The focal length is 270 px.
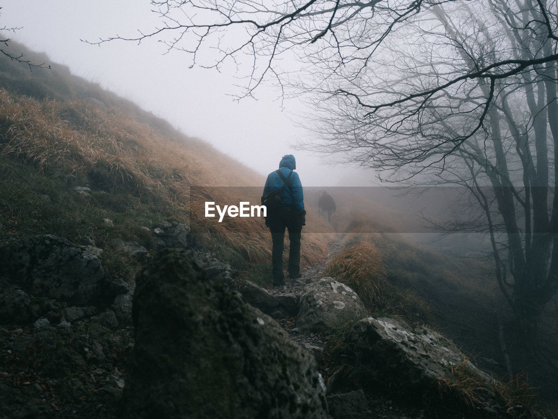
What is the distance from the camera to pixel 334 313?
12.8 feet

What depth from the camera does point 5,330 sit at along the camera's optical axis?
2.06 metres

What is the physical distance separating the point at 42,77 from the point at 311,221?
39.7 feet

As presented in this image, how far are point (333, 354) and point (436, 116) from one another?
555cm

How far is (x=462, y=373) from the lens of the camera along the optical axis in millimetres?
2572

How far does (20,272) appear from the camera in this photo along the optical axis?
2.74 meters

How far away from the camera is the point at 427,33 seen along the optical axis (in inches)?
214

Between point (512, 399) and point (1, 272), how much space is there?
4.93 metres

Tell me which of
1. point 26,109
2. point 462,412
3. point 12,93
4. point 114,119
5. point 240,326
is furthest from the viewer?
point 114,119

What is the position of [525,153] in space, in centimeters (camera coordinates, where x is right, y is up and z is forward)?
(602, 138, 659)

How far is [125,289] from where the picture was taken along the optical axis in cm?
319

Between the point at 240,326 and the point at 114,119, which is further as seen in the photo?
the point at 114,119

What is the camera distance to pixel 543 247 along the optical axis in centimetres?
613

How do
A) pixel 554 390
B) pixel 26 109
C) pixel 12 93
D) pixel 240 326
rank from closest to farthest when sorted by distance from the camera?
1. pixel 240 326
2. pixel 554 390
3. pixel 26 109
4. pixel 12 93

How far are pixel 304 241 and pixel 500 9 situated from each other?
22.5 ft

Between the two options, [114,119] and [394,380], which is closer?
[394,380]

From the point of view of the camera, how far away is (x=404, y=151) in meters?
5.30

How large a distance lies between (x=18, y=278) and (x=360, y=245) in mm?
6310

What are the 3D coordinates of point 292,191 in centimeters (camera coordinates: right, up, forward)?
(26, 35, 530)

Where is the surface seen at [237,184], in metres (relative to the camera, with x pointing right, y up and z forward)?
(-1.55, 0.92, 10.29)

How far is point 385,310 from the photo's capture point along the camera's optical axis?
481cm

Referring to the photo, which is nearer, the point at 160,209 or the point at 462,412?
the point at 462,412

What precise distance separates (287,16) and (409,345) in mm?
3446
